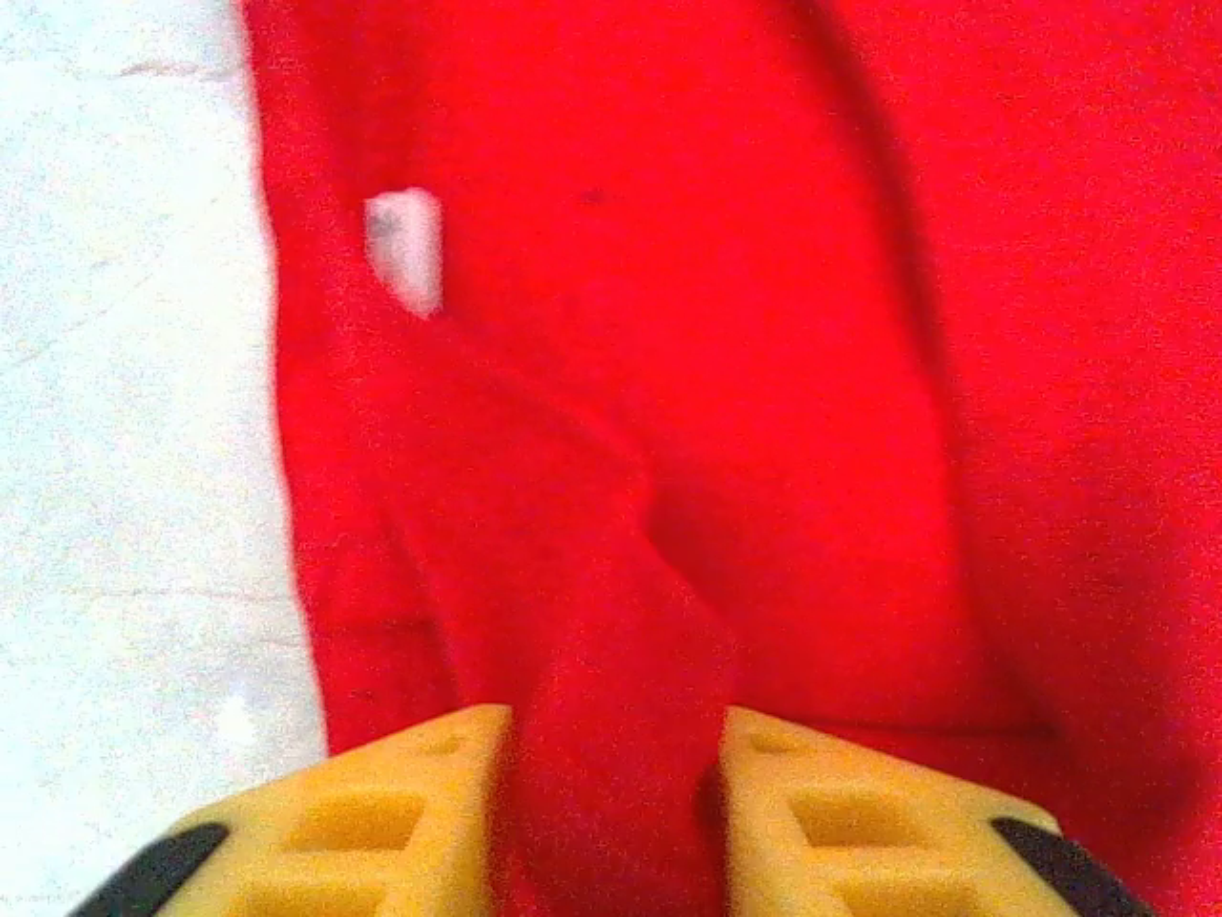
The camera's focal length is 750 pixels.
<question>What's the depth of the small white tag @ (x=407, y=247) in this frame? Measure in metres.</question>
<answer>Approximately 0.115 m.</answer>
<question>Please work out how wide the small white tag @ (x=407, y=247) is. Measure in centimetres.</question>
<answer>My estimate is 1.1 cm.</answer>
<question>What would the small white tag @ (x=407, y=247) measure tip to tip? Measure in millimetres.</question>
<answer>About 18 mm, I think.</answer>
